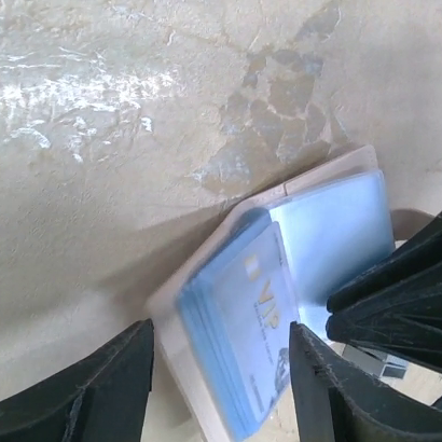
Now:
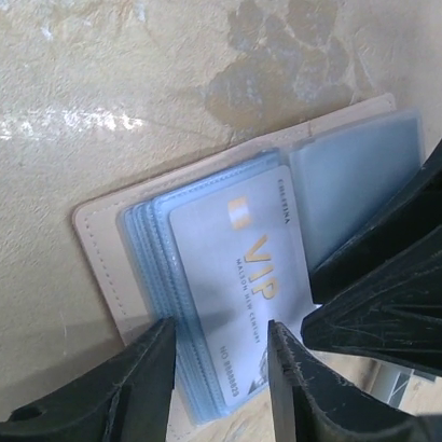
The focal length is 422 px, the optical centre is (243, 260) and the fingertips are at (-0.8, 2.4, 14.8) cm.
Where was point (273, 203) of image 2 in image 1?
[271, 252]
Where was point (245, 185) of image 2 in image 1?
[253, 245]
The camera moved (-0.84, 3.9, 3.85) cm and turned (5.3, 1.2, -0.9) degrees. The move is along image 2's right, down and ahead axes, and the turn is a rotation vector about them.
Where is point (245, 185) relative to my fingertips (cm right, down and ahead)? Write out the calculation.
Match in image 1: (253, 245)
Lens distortion: small
With the camera's turn undone = (253, 245) rotated by (-5.3, -1.2, 0.9) degrees = (244, 284)
Shift in y = 284 - 185 = 99 px
Pixels from centre = 284 - 260 = 24 px
Depth = (focal length * move down - pixels from centre * move ahead) / shift = (422 * 3.9 - 24 * 3.85) / 99 = (1645.8 - 92.4) / 99 = 1553.4 / 99 = 15.7 cm
Right of the camera = (x - centre x) * depth / focal length = (245 - 243) * 15.7 / 422 = 0.1 cm
Down from the camera = (y - centre y) * depth / focal length = (185 - 260) * 15.7 / 422 = -2.8 cm
Offset = (right, down, depth) - fingertips = (0.1, -2.8, 15.7) - (-0.8, 2.4, 14.8) = (0.9, -5.2, 0.9) cm
Between the fingers? no
